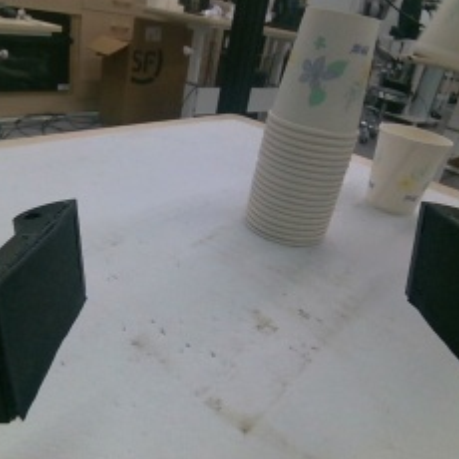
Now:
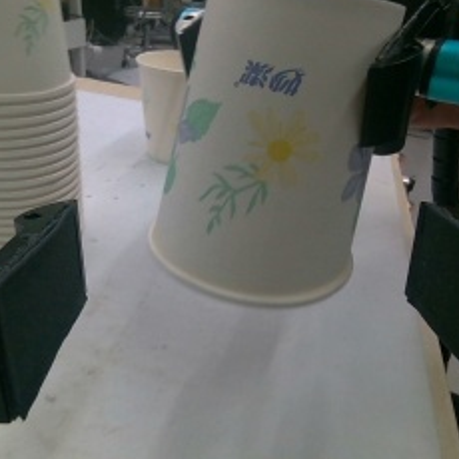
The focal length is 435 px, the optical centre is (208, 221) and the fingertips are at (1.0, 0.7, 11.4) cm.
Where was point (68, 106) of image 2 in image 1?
[351, 147]
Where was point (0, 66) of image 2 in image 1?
[328, 114]
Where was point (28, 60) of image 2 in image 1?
[344, 114]
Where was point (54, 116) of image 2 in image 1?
[343, 151]
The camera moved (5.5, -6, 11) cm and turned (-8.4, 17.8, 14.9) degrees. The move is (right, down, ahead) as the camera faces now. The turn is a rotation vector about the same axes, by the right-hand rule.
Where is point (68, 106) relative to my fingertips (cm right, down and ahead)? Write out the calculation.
Match in image 1: (351, 147)
Lens distortion: small
Corrected for the turn = (351, 147) rotated by (8.4, -17.8, -14.9) degrees = (183, 67)
Disparity in x = 183 − 68 = 115 px
Pixels from centre = 183 − 208 = -25 px
Depth = (focal length × move right − pixels from centre × move ahead) ÷ disparity = (435 × 5.5 − (-25) × 11) ÷ 115 = (2392.5 − (-275)) ÷ 115 = 2667.5 ÷ 115 = 23.2 cm
Right of the camera = (x − centre x) × depth ÷ focal length = (68 − 208) × 23.2 ÷ 435 = -7.5 cm
Down from the camera = (y − centre y) × depth ÷ focal length = (106 − 221) × 23.2 ÷ 435 = -6.1 cm
Offset = (right, down, depth) − fingertips = (-7.5, -6.1, 23.2) − (1.0, 0.7, 11.4) = (-8.5, -6.8, 11.8) cm
Would the fingertips close on that exact spot? no
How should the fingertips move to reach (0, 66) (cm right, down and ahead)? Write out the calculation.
Match in image 1: (328, 114)
Lens distortion: small
Corrected for the turn = (328, 114) rotated by (8.4, -17.8, -14.9) degrees = (153, 37)
Disparity in x = 153 − 0 = 153 px
Pixels from centre = 153 − 208 = -55 px
Depth = (focal length × move right − pixels from centre × move ahead) ÷ disparity = (435 × 5.5 − (-55) × 11) ÷ 153 = (2392.5 − (-605)) ÷ 153 = 2997.5 ÷ 153 = 19.6 cm
Right of the camera = (x − centre x) × depth ÷ focal length = (0 − 208) × 19.6 ÷ 435 = -9.4 cm
Down from the camera = (y − centre y) × depth ÷ focal length = (66 − 221) × 19.6 ÷ 435 = -7.0 cm
Offset = (right, down, depth) − fingertips = (-9.4, -7.0, 19.6) − (1.0, 0.7, 11.4) = (-10.4, -7.7, 8.2) cm
Would the fingertips close on that exact spot? no
